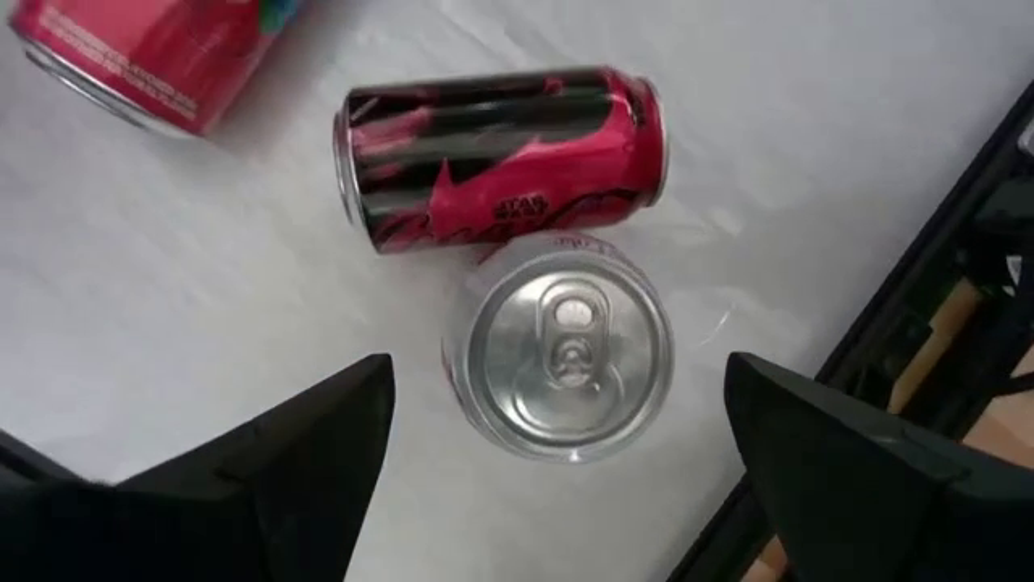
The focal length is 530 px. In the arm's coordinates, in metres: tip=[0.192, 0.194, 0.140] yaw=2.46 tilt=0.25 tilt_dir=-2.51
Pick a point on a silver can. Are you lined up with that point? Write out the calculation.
Silver can: pixel (579, 417)
Where the gripper would land: (516, 293)
Offset right in the picture ≈ 0.011 m
Offset up in the picture ≈ -0.021 m
Picture right, in the arm's axes = (cos(yaw), sin(yaw)) = (cos(2.46), sin(2.46)) = (-0.777, 0.630)
Picture up, in the arm's axes = (-sin(yaw), cos(yaw)) = (-0.630, -0.777)
Move = offset right * picture right + offset up * picture up = 0.011 * (-0.777, 0.630) + (-0.021) * (-0.630, -0.777) = (0.005, 0.023) m
New position = tip + move = (0.192, 0.194) + (0.005, 0.023) = (0.197, 0.217) m
Distance to move = sqrt(0.005^2 + 0.023^2) = 0.024 m
Lined up (within 0.02 m)? 0.024 >= 0.02, so no
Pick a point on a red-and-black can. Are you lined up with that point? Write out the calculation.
Red-and-black can: pixel (482, 160)
Where the gripper would land: (516, 293)
Offset right in the picture ≈ -0.016 m
Offset up in the picture ≈ 0.055 m
Picture right, in the arm's axes = (cos(yaw), sin(yaw)) = (cos(2.46), sin(2.46)) = (-0.777, 0.630)
Picture up, in the arm's axes = (-sin(yaw), cos(yaw)) = (-0.630, -0.777)
Move = offset right * picture right + offset up * picture up = -0.016 * (-0.777, 0.630) + 0.055 * (-0.630, -0.777) = (-0.022, -0.053) m
New position = tip + move = (0.192, 0.194) + (-0.022, -0.053) = (0.170, 0.141) m
Distance to move = sqrt((-0.022)^2 + (-0.053)^2) = 0.057 m
Lined up (within 0.02 m)? 0.057 >= 0.02, so no
